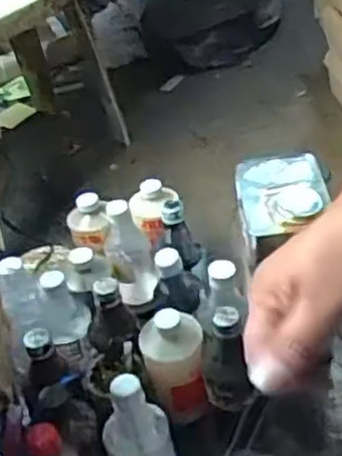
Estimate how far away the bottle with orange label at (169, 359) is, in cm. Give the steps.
Endpoints: (168, 307), (178, 424)
Actual size: about 13.9 cm
Size in pixels = sqrt((178 - 168)^2 + (424 - 307)^2) = 117 px
Focal length: about 690 px
Depth = focal length * actual size / size in pixels = 690 * 13.9 / 117 = 82.0 cm
